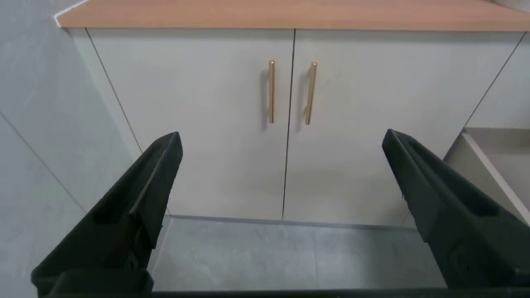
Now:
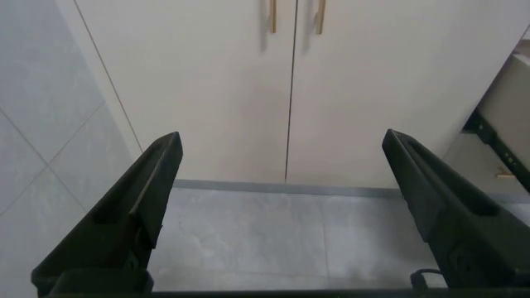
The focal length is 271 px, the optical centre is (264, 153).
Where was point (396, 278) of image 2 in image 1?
out of view
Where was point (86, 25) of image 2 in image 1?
[122, 111]
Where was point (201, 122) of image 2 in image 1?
[212, 176]
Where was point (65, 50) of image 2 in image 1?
[106, 131]
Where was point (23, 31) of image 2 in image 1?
[81, 129]
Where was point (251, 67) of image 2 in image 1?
[254, 140]
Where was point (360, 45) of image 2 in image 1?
[341, 128]
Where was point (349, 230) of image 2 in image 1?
[338, 260]
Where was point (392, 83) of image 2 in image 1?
[368, 152]
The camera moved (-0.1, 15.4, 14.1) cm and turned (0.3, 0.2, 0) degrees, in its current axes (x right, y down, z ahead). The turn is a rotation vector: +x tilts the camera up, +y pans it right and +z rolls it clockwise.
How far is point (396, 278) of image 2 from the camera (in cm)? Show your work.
Match in image 1: out of view, so can't triangulate
Depth by eye ≈ 74.3 cm
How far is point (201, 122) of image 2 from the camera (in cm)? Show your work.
Match in image 1: (212, 176)
Lens distortion: small
With the camera's turn undone = (212, 176) rotated by (-0.3, -0.2, 0) degrees = (211, 177)
Parallax in y = 177 - 122 = 55 px
Pixels from centre = 177 - 153 = 24 px
Depth = (focal length × move down - pixels from centre × move ahead) / parallax = (271 × 15.4 - 24 × 14.1) / 55 = (4173.4 - 338.4) / 55 = 3835 / 55 = 69.7 cm
